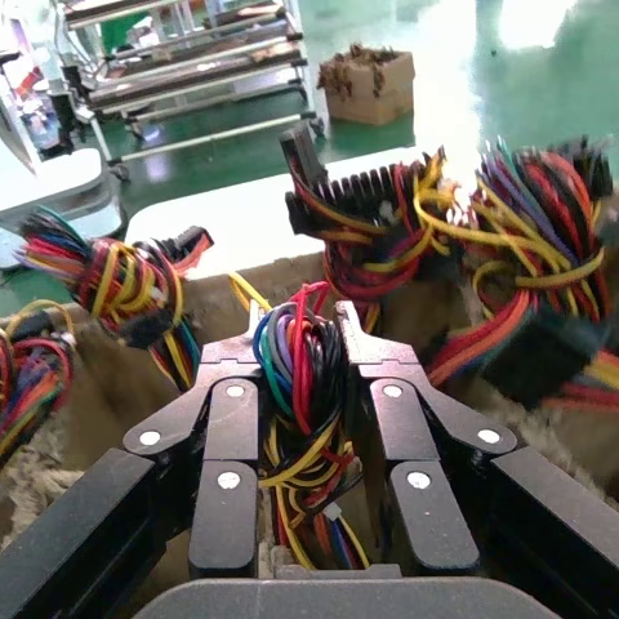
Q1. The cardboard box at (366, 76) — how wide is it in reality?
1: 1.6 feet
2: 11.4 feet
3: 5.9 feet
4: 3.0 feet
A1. 1

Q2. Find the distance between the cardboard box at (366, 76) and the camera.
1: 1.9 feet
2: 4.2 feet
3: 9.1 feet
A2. 3

